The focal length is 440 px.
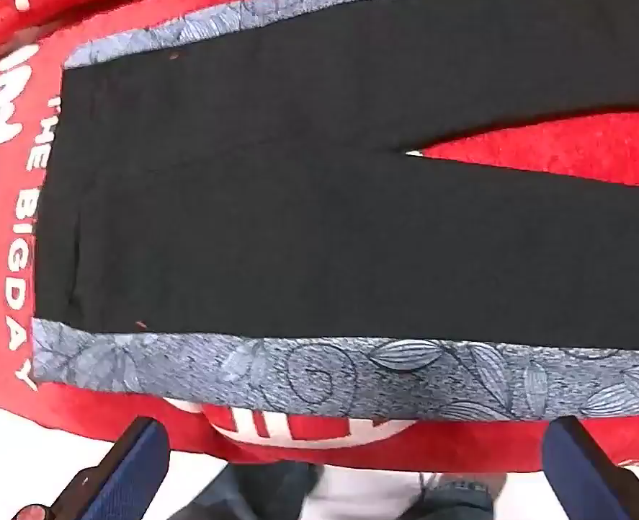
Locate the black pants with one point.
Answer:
[437, 207]

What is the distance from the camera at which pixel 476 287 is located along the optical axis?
272 mm

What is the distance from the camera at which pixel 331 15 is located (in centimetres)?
35.6

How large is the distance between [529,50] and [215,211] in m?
0.276

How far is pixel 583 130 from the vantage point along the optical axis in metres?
0.279

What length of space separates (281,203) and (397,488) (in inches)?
24.44

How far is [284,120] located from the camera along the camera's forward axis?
338 millimetres

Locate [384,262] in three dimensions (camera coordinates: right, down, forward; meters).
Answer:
(0.042, 0.001, 0.291)

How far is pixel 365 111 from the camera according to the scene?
319 millimetres

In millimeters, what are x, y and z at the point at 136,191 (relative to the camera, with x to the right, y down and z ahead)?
(-157, -60, 358)

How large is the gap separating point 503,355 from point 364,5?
1.018 ft

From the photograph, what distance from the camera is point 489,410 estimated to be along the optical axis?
0.269m

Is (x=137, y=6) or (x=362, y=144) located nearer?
(x=362, y=144)

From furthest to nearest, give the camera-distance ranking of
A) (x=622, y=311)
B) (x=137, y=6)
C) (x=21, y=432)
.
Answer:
(x=21, y=432) → (x=137, y=6) → (x=622, y=311)

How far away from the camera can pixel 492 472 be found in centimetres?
30.9

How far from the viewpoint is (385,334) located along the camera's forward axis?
0.288 meters

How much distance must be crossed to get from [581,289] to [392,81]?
0.668 ft
